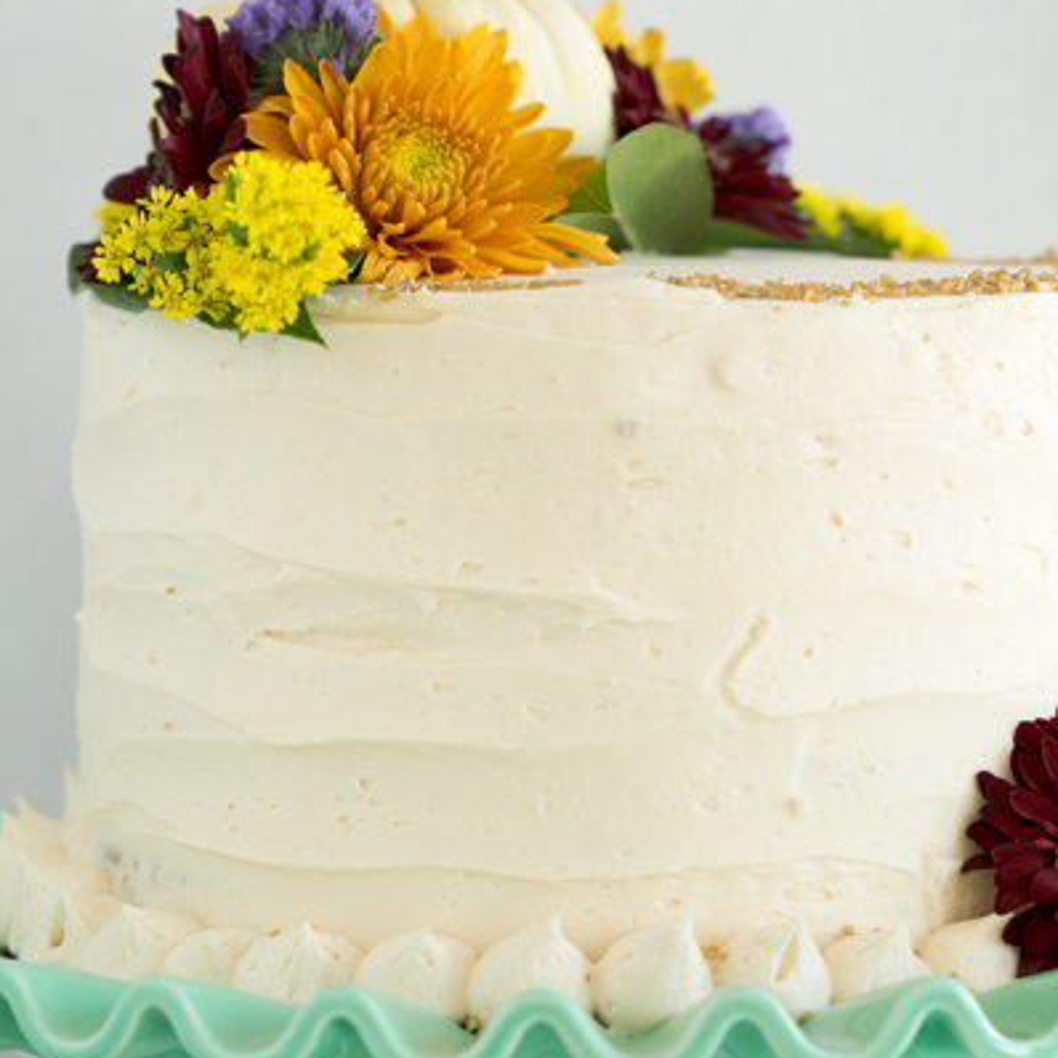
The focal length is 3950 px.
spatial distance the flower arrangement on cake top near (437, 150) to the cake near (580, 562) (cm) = 7.7
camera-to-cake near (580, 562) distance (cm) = 68.1
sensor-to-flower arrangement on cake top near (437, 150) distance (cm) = 69.0
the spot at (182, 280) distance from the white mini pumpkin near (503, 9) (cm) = 10.0
